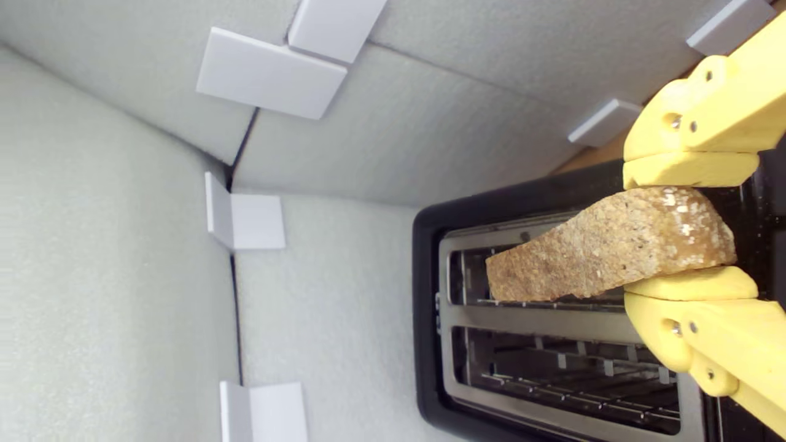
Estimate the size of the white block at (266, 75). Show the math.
Actual size ≈ 12.0 cm
Opposite edges: (203, 58), (334, 95)
Apparent size = √((334 - 203)² + (95 - 58)²) = 136 px
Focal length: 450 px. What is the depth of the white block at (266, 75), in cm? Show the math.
Depth = focal length × actual size / apparent size = 450 × 12.0 / 136 = 39.7 cm
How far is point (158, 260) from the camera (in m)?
0.40
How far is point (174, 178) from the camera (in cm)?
45.0
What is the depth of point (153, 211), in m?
0.41
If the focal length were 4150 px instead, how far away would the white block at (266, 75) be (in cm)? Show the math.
Depth = focal length × actual size / apparent size = 4150 × 12.0 / 136 = 366.2 cm
